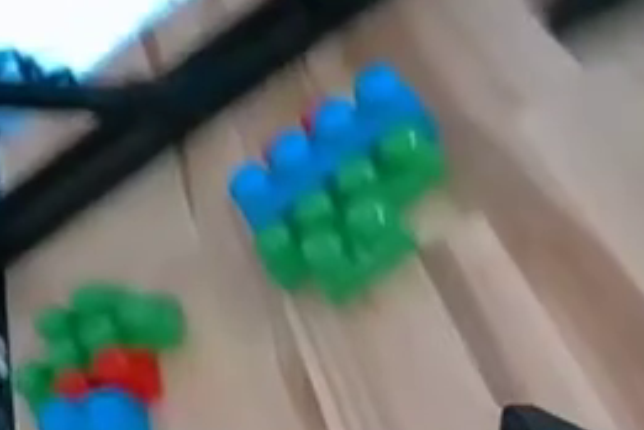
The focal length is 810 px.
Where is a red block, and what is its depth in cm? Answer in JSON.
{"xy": [127, 369], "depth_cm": 50.9}
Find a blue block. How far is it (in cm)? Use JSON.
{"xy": [94, 426], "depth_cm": 48.8}
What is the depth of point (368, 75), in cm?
47.9
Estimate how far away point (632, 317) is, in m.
0.39
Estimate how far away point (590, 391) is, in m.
0.38
